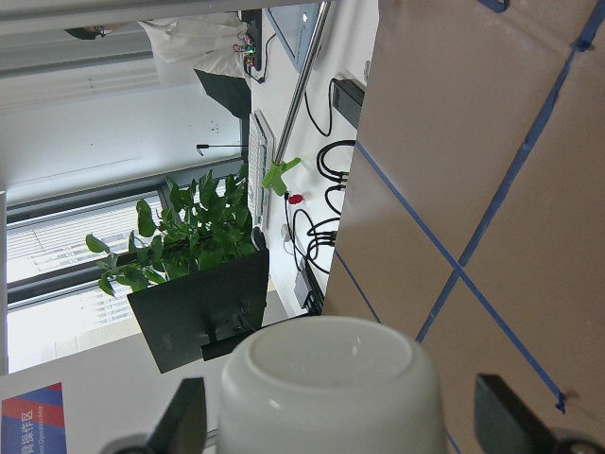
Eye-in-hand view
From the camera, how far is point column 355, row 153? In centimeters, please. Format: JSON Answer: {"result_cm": 63.0}
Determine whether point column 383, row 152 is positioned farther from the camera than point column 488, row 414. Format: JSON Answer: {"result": true}
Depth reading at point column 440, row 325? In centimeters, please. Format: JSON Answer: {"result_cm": 54.8}
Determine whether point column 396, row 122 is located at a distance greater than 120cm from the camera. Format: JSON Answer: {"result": false}
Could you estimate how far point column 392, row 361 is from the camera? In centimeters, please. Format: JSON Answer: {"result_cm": 11.7}
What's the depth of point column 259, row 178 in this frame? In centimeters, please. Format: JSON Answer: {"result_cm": 134.4}
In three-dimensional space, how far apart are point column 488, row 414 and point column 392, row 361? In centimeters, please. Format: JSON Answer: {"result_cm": 4.2}
